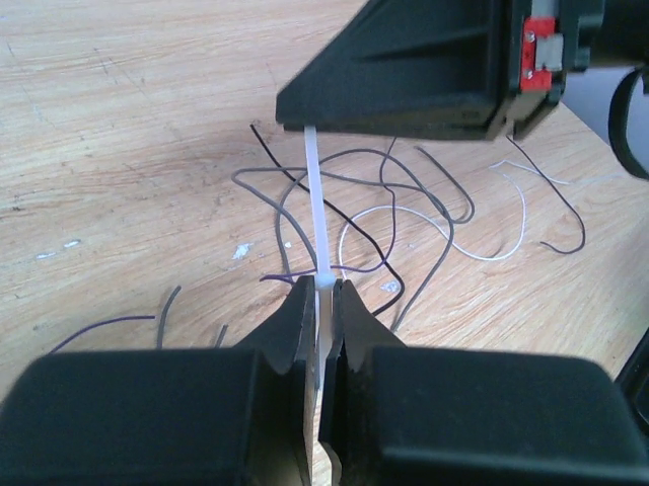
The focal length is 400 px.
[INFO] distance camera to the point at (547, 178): 45.0 centimetres
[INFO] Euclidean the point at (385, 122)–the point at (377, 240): 18.9 centimetres
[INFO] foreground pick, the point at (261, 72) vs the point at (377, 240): the point at (377, 240)
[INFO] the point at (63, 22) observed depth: 34.1 centimetres
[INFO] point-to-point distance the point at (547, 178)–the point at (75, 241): 46.4 centimetres
